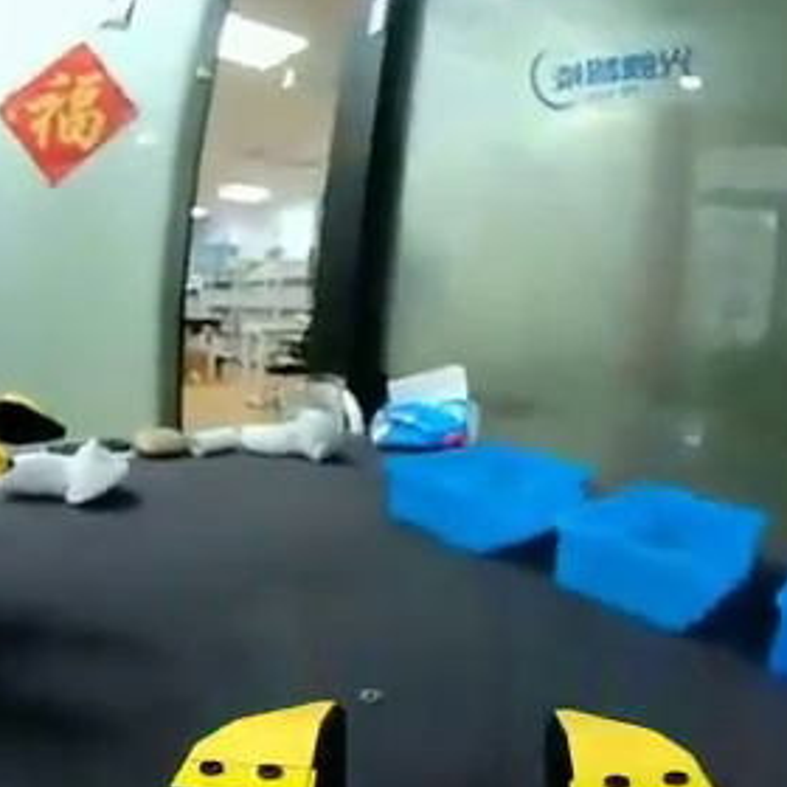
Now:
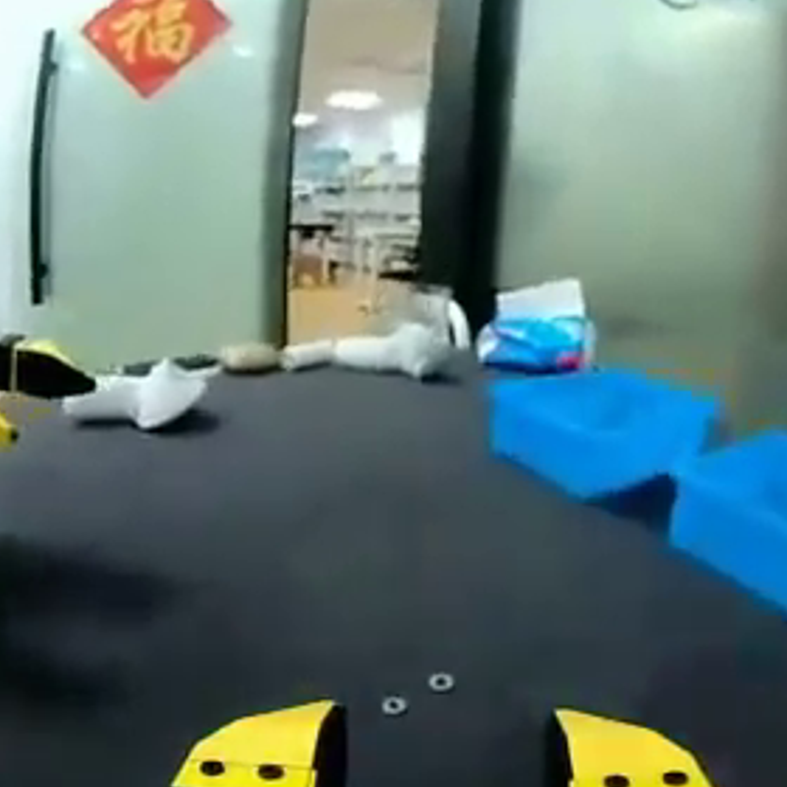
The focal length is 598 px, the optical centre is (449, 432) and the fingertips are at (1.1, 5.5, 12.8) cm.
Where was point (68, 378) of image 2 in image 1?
[43, 426]
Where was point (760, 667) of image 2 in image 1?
[650, 673]
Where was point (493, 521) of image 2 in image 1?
[398, 575]
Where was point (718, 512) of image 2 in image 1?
[599, 552]
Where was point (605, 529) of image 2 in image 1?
[498, 577]
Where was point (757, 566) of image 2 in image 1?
[638, 593]
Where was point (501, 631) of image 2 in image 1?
[420, 667]
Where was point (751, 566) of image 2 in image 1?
[633, 594]
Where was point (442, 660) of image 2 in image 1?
[370, 686]
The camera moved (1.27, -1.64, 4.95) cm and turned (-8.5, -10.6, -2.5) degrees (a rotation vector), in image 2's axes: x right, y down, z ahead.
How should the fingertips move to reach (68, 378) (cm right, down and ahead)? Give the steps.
Match in image 1: (43, 426)
Lens distortion: too large to triangulate
Depth by eye ~ 26.3 cm
Right of the camera ~ -19.7 cm
Down from the camera ~ -2.8 cm
Offset = (right, down, depth) - fingertips = (-19.7, -2.8, 26.3) - (1.1, 5.5, 12.8) = (-20.8, -8.3, 13.5) cm
If I closed now, would that point be between the fingertips? no
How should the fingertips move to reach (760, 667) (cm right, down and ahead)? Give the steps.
Match in image 1: (650, 673)
Lens distortion: too large to triangulate
Depth by eye ~ 24.7 cm
Right of the camera ~ 15.2 cm
Down from the camera ~ 11.5 cm
Offset = (right, down, depth) - fingertips = (15.2, 11.5, 24.7) - (1.1, 5.5, 12.8) = (14.1, 6.0, 11.9) cm
If I closed now, would that point be between the fingertips? no
